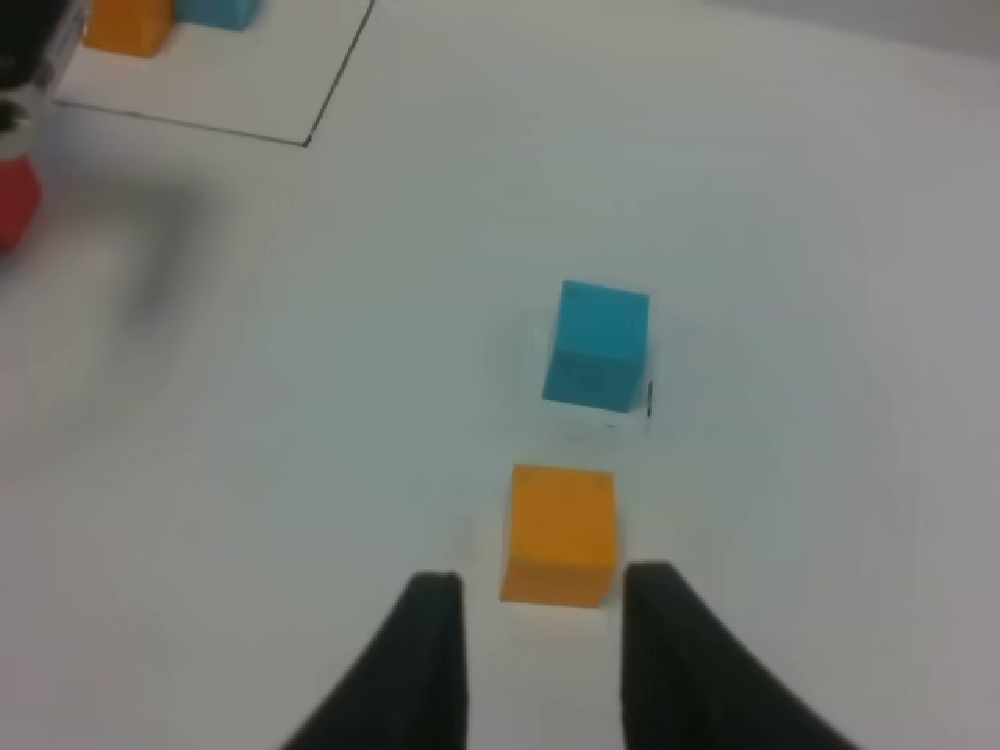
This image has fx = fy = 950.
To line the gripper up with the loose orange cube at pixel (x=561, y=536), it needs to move 1.0 inches to the right.
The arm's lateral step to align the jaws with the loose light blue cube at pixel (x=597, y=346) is 1.9 inches to the right.
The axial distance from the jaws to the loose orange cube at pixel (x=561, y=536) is 7.9 inches.
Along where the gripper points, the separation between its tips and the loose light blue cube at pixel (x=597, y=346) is 11.2 inches.
